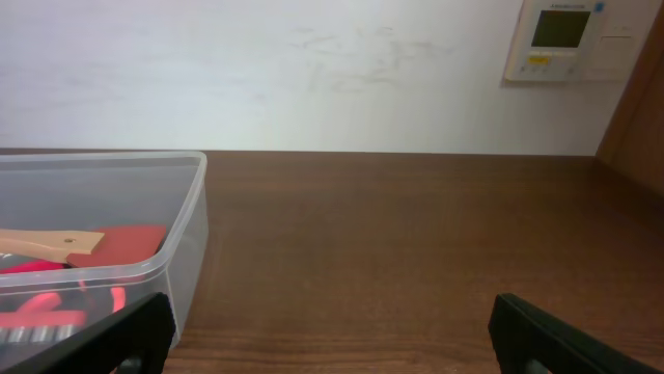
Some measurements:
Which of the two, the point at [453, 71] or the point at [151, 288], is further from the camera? the point at [453, 71]
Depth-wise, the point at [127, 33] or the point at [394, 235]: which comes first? the point at [394, 235]
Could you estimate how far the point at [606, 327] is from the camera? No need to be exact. 12 inches
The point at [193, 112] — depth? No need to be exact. 23 inches
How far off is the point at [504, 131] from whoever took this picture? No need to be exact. 25 inches
